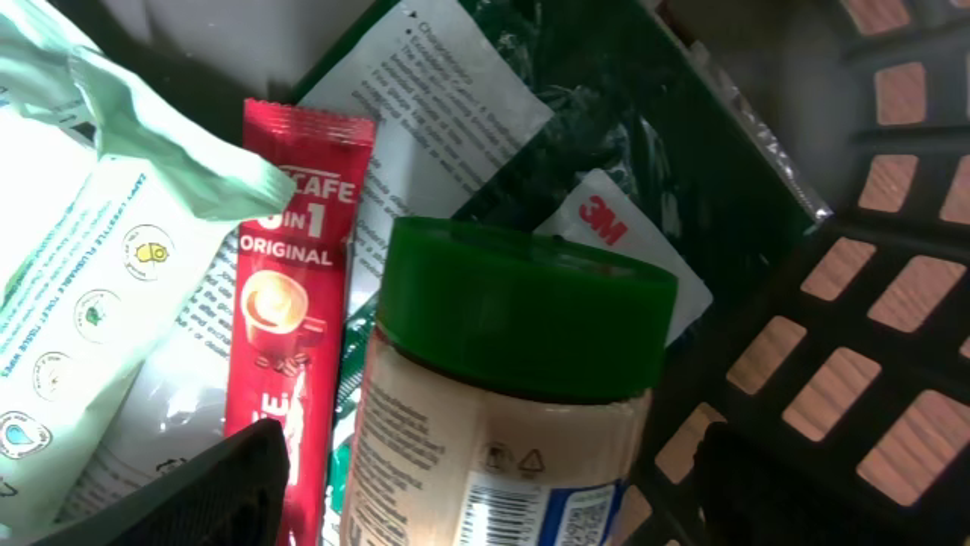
- In which direction, rightward or leftward from the camera, would a sideways sweep of the red sachet located at (x=314, y=143) bring it into contact with the pale green pouch located at (x=106, y=281)?
(A) leftward
(B) rightward
- (A)
- If someone wants to set a spoon beside the red sachet located at (x=314, y=143) on the side opposite the gripper, which side, right or left, in the camera's view should they use?
(A) left
(B) right
- (A)
